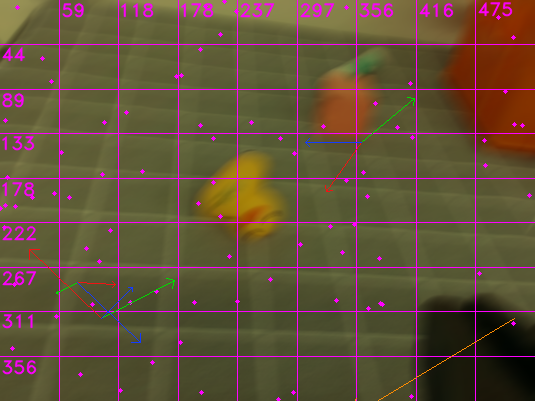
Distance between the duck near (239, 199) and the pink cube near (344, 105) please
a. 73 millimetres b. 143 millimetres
b.
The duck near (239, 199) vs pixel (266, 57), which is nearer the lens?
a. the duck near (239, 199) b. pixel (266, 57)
a.
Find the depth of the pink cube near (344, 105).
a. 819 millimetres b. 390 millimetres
b.
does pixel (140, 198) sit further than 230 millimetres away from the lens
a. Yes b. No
a.
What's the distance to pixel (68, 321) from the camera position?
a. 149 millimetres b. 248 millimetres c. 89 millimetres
b.
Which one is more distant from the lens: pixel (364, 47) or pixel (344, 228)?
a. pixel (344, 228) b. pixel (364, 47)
b.
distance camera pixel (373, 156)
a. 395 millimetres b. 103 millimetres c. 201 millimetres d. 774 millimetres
a.
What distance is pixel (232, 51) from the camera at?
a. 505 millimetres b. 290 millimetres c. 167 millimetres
a.
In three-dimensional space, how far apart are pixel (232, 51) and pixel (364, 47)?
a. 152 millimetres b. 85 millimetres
a.
